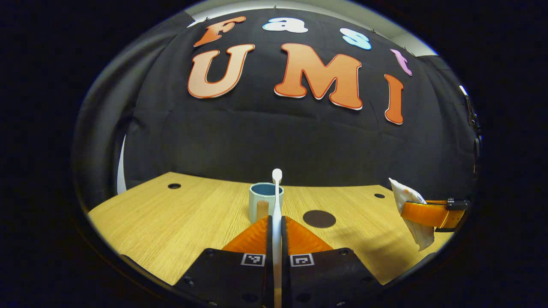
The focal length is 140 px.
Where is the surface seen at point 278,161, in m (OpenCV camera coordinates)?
(0.018, 0.020, 0.562)

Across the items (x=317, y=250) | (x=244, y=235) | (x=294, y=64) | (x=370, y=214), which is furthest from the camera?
(x=294, y=64)

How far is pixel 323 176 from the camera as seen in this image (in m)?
0.59

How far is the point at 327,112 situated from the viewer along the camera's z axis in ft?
1.65

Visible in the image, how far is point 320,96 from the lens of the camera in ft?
1.56

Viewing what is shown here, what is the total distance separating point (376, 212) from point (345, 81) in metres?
0.61

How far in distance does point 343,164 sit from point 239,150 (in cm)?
46.9

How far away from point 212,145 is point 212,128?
8.0cm

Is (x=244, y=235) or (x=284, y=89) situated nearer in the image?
(x=244, y=235)

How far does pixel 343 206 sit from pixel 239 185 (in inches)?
16.75

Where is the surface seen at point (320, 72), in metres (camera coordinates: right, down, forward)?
(0.192, -0.400, 0.441)

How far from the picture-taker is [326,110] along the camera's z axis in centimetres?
49.9

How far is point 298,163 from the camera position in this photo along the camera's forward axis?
56.7 cm

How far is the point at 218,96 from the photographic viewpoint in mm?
473

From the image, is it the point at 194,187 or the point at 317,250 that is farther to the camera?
the point at 194,187

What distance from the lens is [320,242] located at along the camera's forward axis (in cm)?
7.1

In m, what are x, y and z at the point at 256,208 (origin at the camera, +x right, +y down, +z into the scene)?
(-0.042, 0.140, 0.303)

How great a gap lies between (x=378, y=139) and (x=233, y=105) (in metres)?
0.69

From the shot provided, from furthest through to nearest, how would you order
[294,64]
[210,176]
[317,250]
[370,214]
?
[210,176]
[294,64]
[370,214]
[317,250]

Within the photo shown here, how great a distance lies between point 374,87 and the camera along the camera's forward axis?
440 millimetres

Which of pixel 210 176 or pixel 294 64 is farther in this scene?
pixel 210 176

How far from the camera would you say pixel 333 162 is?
1.865 ft

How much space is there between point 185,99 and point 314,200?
2.410 ft
